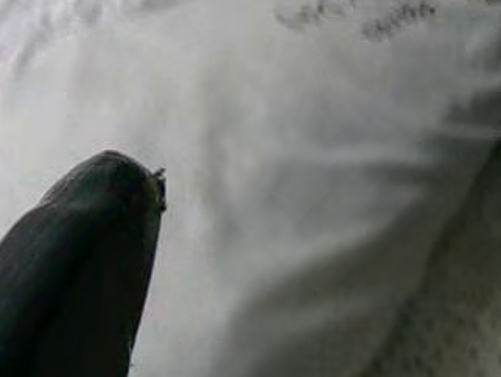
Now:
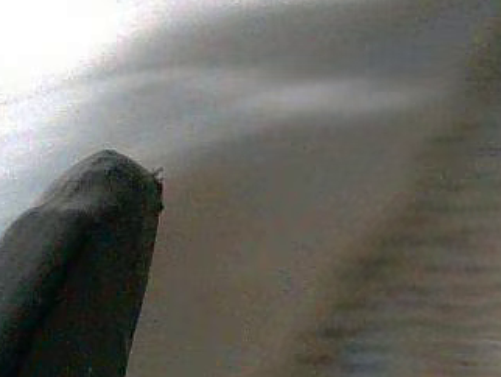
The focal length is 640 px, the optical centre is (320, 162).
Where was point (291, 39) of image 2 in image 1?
[289, 302]
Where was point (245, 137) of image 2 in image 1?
[266, 361]
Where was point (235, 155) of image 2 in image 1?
[262, 371]
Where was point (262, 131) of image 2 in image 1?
[274, 356]
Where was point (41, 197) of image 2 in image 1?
out of view
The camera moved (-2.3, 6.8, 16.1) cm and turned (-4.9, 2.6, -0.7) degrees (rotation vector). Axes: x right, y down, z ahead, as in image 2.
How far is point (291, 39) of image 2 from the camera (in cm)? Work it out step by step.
Match in image 1: (289, 302)
Lens distortion: small
Without the rotation = (289, 302) rotated by (4.9, -2.6, 0.7) degrees = (259, 245)
Shift in y = 245 - 39 = 206 px
Pixels from centre = 245 - 162 = 83 px
Depth = (focal length * move down - pixels from centre * move ahead) / shift = (640 * 6.8 - 83 * 16.1) / 206 = (4352 - 1336.3) / 206 = 3015.7 / 206 = 14.6 cm
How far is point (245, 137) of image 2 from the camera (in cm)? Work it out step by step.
Match in image 1: (266, 361)
Lens distortion: small
Without the rotation = (266, 361) rotated by (4.9, -2.6, 0.7) degrees = (236, 302)
Shift in y = 302 - 137 = 165 px
Pixels from centre = 302 - 162 = 140 px
Depth = (focal length * move down - pixels from centre * move ahead) / shift = (640 * 6.8 - 140 * 16.1) / 165 = (4352 - 2254) / 165 = 2098 / 165 = 12.7 cm
